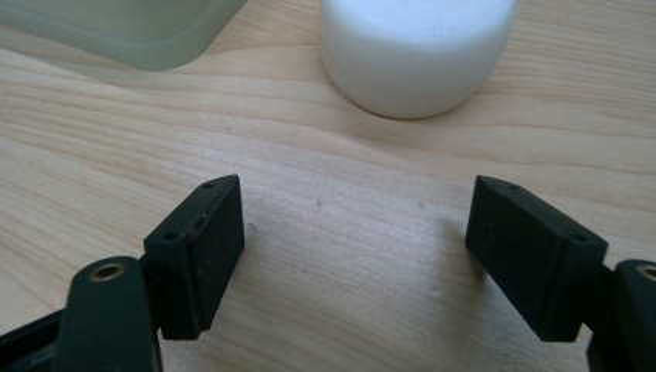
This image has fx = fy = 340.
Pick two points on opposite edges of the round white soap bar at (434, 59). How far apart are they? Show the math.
Physical span ≈ 5.9 cm
Endpoints: (324, 59), (497, 59)
Span in pixels = 497 - 324 = 173 px
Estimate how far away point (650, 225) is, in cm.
10.9
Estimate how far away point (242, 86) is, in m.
0.137
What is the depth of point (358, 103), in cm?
12.7
